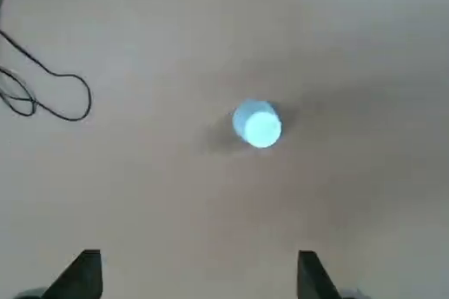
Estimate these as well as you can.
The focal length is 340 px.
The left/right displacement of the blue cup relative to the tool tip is six centimetres to the right.
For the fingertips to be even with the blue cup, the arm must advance thirty-six centimetres.
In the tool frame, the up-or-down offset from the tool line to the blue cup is four centimetres up.
